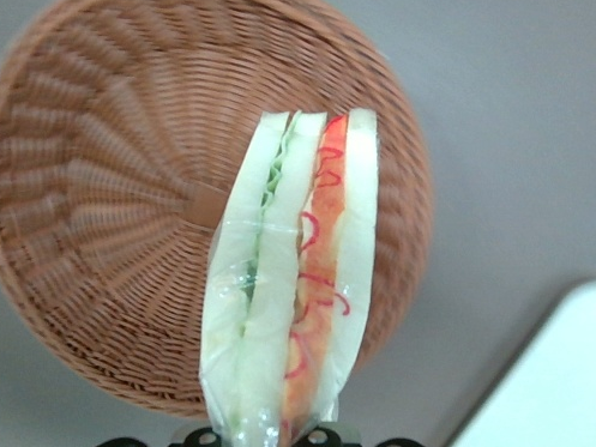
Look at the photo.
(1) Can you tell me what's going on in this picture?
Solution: A toy-like sandwich in clear plastic wrapping is held by a gripper over a round woven basket on a grey surface, with a white object off to one side.
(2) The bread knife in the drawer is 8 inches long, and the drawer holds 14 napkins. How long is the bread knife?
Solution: 8 inches
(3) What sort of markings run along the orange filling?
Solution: It has squiggly, bright red lines on it.
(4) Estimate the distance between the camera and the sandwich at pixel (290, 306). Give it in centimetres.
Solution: 13.2 cm
